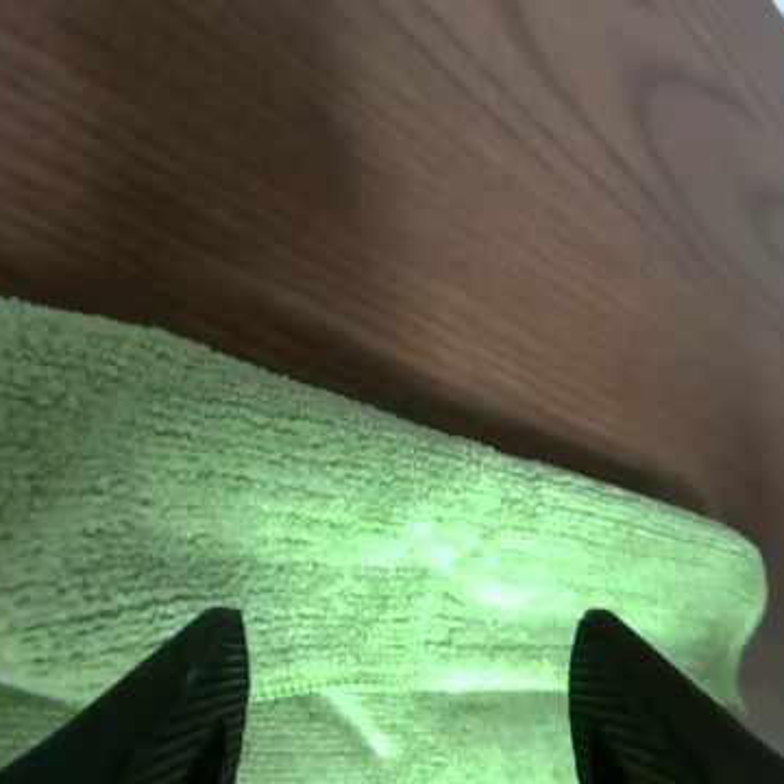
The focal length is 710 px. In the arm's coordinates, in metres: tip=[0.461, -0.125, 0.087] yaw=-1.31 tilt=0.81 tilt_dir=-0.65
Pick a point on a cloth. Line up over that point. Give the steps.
Cloth: pixel (64, 480)
Where the gripper would land: (183, 549)
Gap right in the image: about -0.024 m
Gap up in the image: about 0.017 m
Image right, in the arm's axes = (cos(yaw), sin(yaw)) = (cos(-1.31), sin(-1.31)) = (0.258, -0.966)
Image up, in the arm's axes = (-sin(yaw), cos(yaw)) = (0.966, 0.258)
Move = gap right * image right + gap up * image up = -0.024 * (0.258, -0.966) + 0.017 * (0.966, 0.258) = (0.010, 0.028) m
Goal = tip + move = (0.461, -0.125) + (0.010, 0.028) = (0.471, -0.097) m
Distance to move = sqrt(0.010^2 + 0.028^2) = 0.030 m
Already lined up (within 0.02 m)? 0.030 >= 0.02, so no
